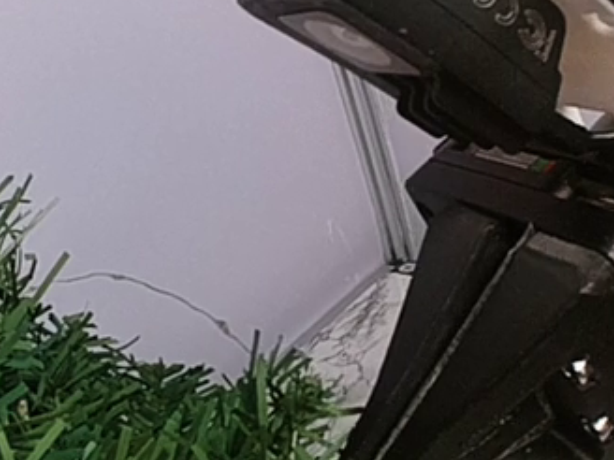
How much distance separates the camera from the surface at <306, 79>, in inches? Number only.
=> 31.0
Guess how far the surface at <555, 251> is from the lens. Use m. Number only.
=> 0.113
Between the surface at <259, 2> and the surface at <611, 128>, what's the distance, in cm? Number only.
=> 8.0
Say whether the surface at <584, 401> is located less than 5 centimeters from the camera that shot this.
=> no
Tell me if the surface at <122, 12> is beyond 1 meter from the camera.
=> no
